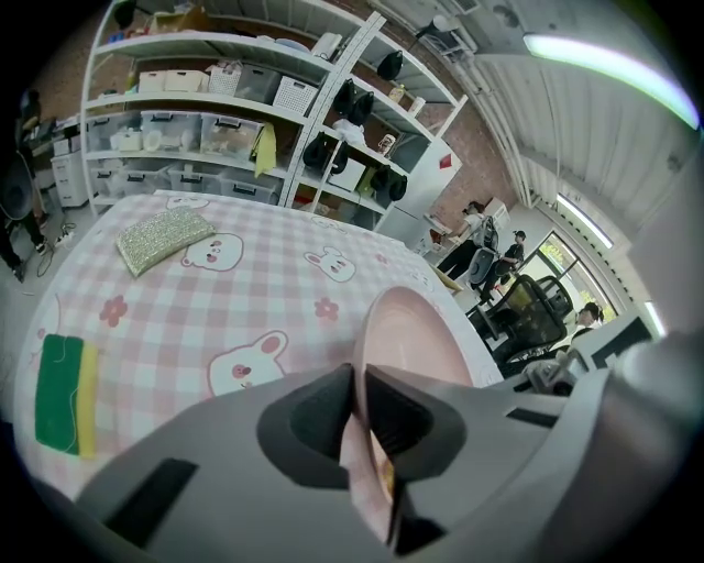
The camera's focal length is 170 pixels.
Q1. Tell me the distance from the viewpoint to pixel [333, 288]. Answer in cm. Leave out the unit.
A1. 24.1

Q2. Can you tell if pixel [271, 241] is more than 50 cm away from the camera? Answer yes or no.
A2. No

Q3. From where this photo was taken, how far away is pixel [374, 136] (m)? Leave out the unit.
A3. 1.469

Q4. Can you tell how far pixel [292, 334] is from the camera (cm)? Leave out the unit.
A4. 16.4

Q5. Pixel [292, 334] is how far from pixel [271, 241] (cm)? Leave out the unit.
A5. 15.8

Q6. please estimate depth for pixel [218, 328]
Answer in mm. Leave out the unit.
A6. 129

